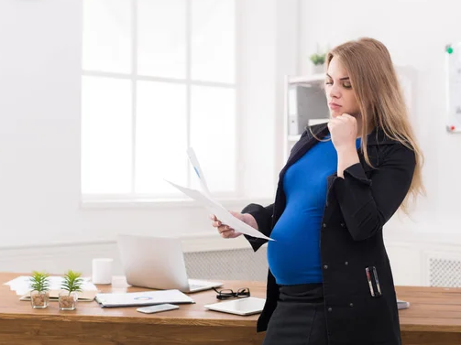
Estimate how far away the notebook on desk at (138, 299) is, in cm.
248.3
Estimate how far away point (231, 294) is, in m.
2.596
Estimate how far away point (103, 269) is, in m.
2.838
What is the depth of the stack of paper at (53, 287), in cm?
269.3
